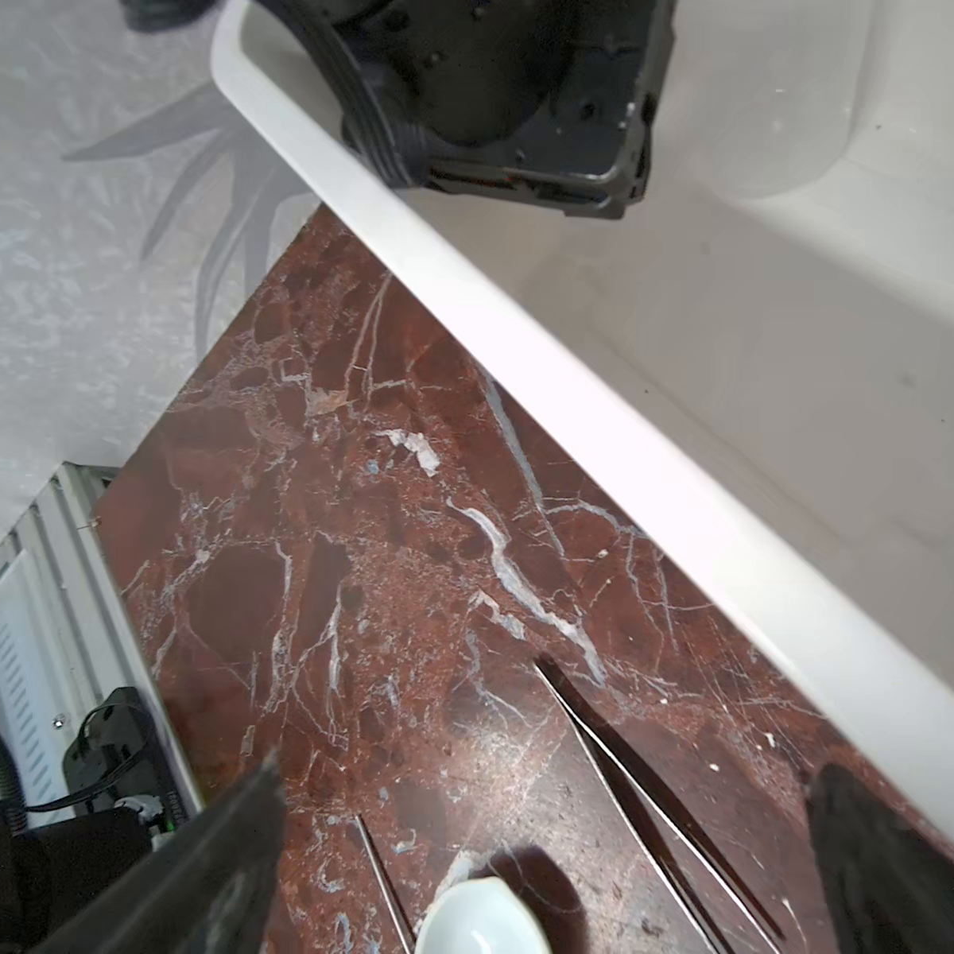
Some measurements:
Prompt: how much distance between gripper fingers and the small white round dish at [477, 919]
Response: 18.7 cm.

Prompt: The white bin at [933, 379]: still ahead of the fingertips after they advance 7 cm in the direction they face? (yes/no)
Response: Yes.

Prompt: In the wrist camera's image, what's the vertical gap between the white bin and the gripper's pointing direction?
Response: Up 2.2 cm.

Prompt: Horizontally speaking, is the white bin right of the tool tip? (yes/no)
Response: Yes.

